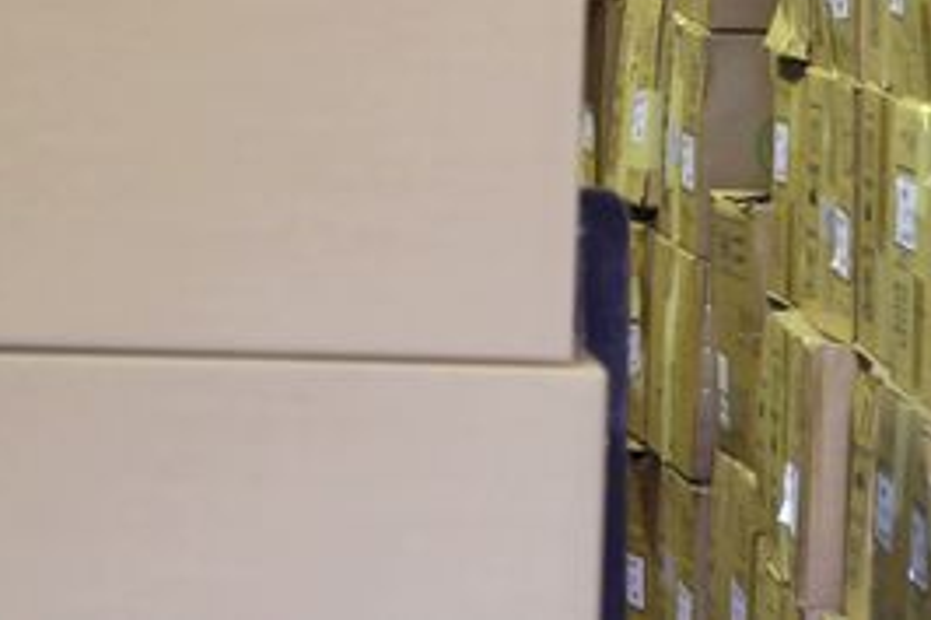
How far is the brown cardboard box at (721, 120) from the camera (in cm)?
634.8
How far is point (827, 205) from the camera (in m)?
5.574
